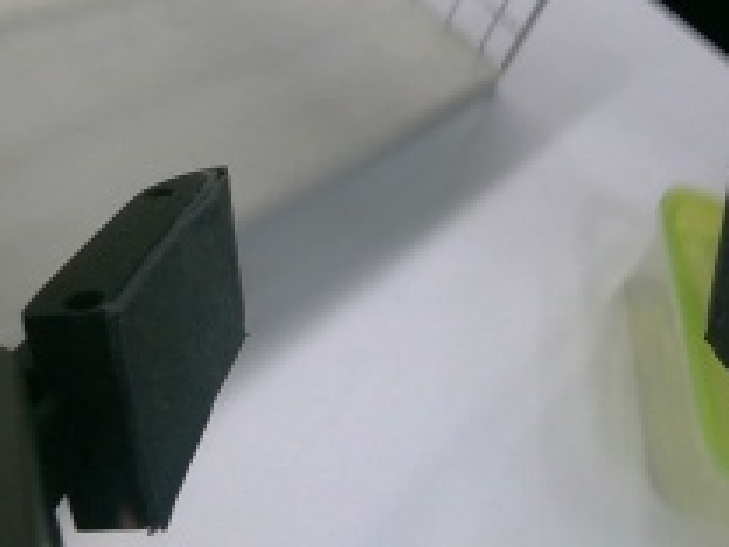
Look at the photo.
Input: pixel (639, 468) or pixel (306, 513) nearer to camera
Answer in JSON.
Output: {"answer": "pixel (306, 513)"}
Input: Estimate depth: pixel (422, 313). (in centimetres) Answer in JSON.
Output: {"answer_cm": 31.6}
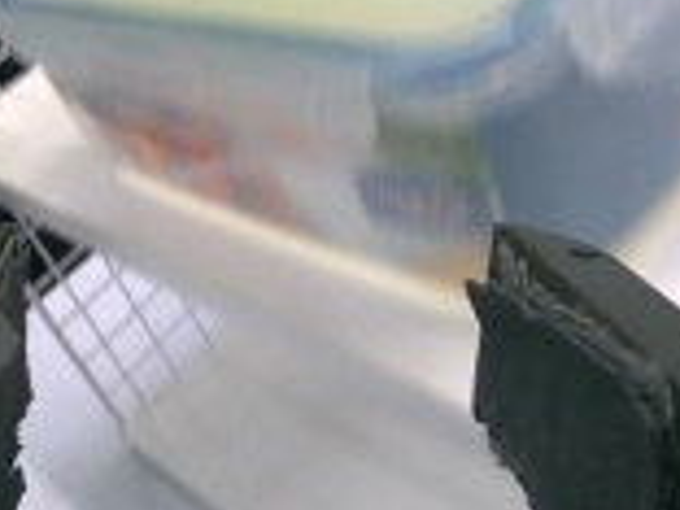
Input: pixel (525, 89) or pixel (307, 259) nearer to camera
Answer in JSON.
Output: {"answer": "pixel (525, 89)"}
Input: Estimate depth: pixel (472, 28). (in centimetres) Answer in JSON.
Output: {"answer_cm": 15.8}
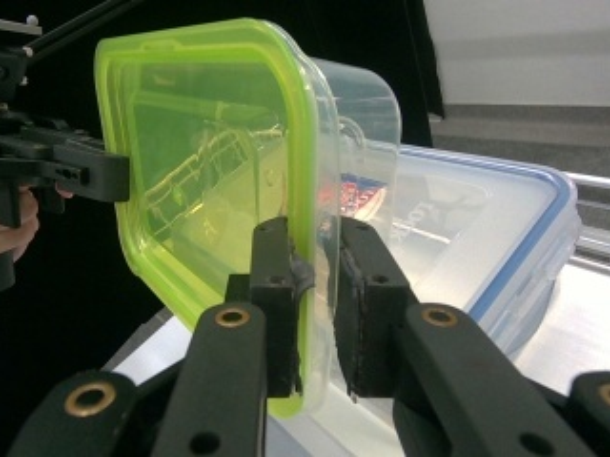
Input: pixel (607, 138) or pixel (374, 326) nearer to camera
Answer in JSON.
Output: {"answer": "pixel (374, 326)"}
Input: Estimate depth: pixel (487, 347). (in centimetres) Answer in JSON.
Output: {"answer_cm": 6.4}
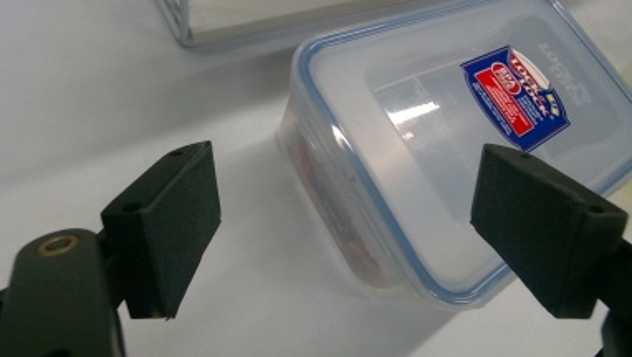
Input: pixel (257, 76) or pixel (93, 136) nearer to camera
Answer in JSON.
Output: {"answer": "pixel (93, 136)"}
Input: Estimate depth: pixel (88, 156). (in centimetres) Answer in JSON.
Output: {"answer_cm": 17.1}
